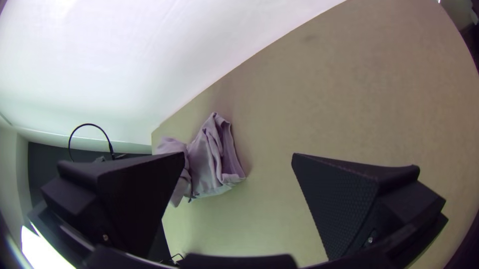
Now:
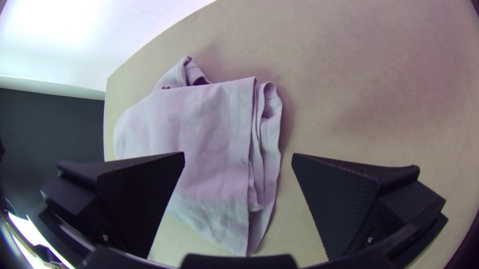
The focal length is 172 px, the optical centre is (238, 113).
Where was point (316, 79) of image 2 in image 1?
[269, 110]
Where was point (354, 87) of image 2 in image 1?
[284, 108]
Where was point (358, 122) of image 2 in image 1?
[289, 122]
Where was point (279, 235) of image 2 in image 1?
[273, 187]
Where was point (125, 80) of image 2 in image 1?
[172, 131]
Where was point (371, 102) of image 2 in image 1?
[292, 112]
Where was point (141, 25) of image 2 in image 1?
[178, 94]
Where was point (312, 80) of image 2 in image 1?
[268, 110]
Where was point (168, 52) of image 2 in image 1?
[202, 109]
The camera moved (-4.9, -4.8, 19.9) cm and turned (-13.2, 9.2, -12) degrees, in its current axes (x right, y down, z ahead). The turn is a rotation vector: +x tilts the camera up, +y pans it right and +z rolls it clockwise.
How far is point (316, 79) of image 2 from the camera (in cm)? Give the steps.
Same point in image 1: (269, 110)
Lens distortion: too large to triangulate
Estimated depth ≈ 13.2 cm
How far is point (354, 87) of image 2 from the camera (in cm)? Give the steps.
Same point in image 1: (284, 108)
Lens distortion: too large to triangulate
Estimated depth ≈ 11.3 cm
